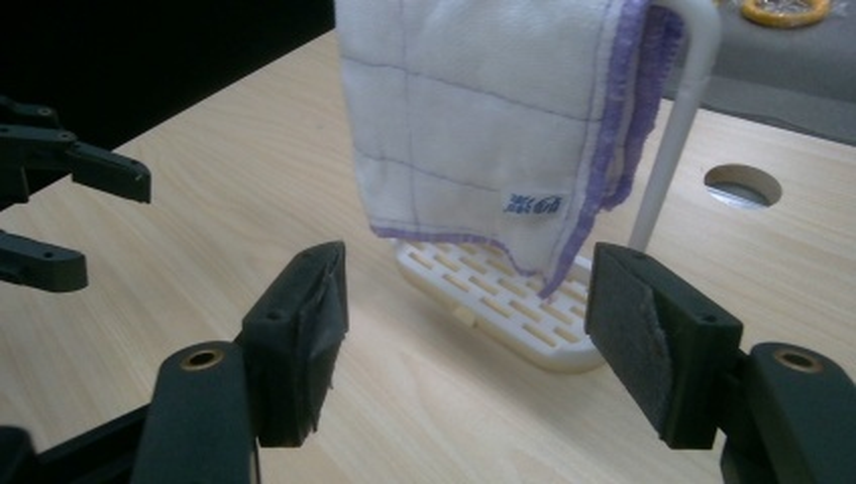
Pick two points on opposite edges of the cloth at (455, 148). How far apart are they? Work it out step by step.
Real span ≈ 13.0 cm
Edge pixels: (354, 148), (640, 148)
Apparent span = 640 − 354 = 286 px
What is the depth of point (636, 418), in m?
0.226
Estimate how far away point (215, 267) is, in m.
0.346
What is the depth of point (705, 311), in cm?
7.1
